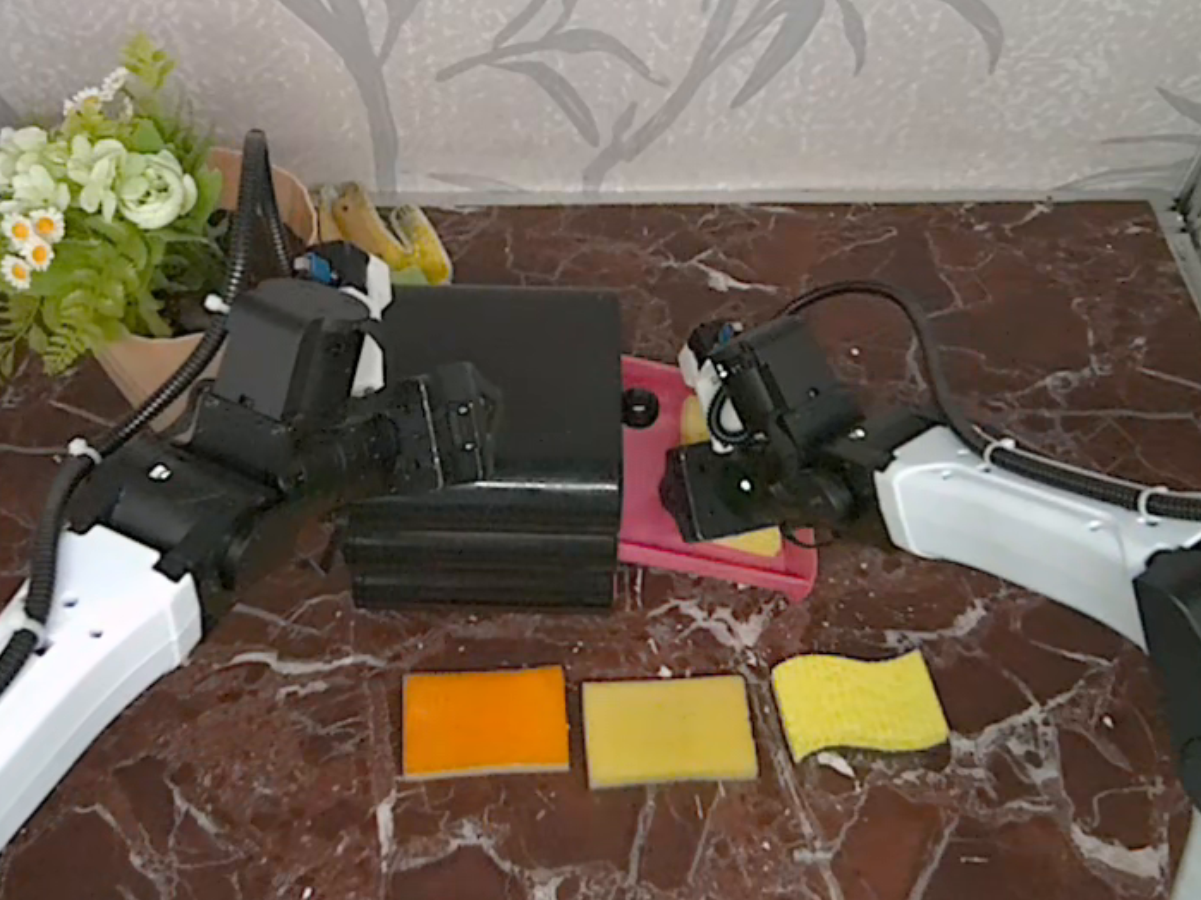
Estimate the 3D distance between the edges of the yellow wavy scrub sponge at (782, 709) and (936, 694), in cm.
11.0
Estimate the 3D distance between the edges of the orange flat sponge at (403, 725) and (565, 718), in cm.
11.4
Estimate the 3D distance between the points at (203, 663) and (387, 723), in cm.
14.7
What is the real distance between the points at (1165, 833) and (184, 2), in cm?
99.1
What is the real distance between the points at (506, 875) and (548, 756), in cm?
8.0
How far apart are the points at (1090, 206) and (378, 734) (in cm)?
83.7
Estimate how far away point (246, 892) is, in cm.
83.3
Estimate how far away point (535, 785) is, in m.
0.879
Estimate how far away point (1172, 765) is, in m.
0.533
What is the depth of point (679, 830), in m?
0.857
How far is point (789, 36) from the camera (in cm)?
114.0
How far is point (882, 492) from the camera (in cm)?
67.1
